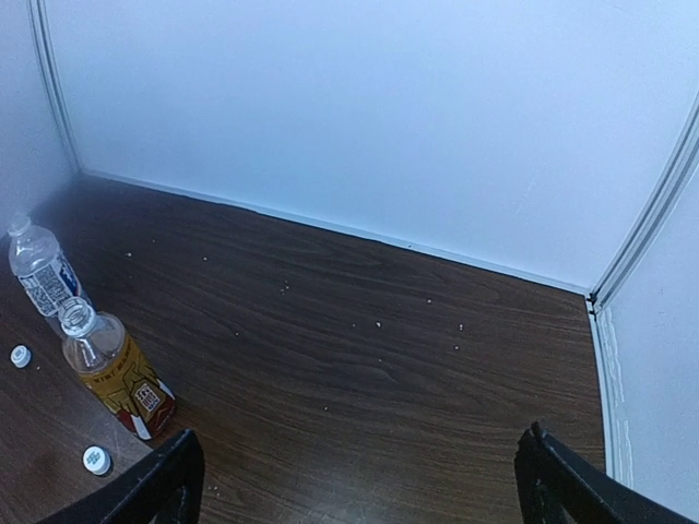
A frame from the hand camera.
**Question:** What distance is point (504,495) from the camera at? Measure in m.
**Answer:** 0.316 m, roughly.

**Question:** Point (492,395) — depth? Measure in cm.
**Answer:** That's 40.8 cm.

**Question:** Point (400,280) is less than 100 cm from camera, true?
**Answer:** Yes

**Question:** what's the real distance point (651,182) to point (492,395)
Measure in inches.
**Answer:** 15.4 in or so.

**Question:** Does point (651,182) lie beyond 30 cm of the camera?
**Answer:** Yes

